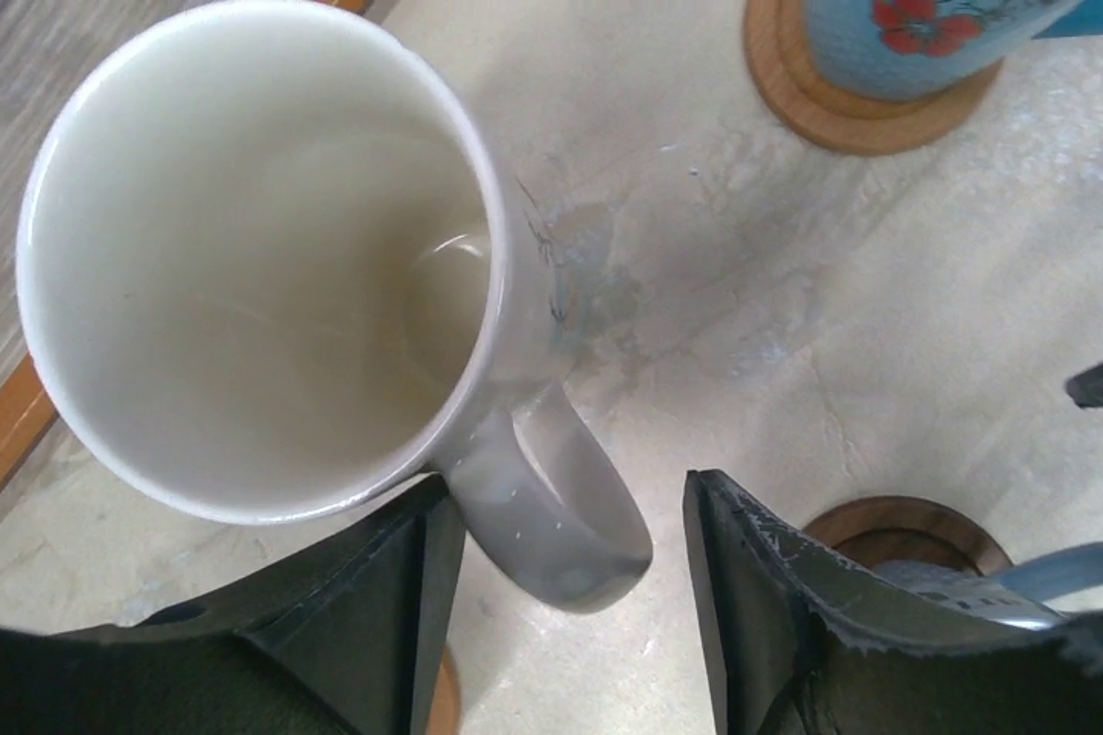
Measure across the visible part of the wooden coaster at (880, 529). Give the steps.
Physical size ≈ 6.2 cm
Edge pixels: (808, 526), (993, 539)
Size in pixels = √((993 - 808)² + (539 - 526)²) = 185 px
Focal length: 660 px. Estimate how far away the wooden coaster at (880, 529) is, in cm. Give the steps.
Depth = focal length × physical size / size in pixels = 660 × 6.2 / 185 = 22.1 cm
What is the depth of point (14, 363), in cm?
27.3
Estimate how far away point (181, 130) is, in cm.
11.7
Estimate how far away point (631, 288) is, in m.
0.243
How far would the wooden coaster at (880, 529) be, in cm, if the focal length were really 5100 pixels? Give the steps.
Depth = focal length × physical size / size in pixels = 5100 × 6.2 / 185 = 170.9 cm
